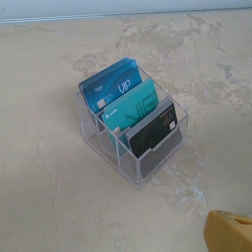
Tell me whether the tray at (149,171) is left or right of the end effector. Right
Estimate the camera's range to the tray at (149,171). 271 mm
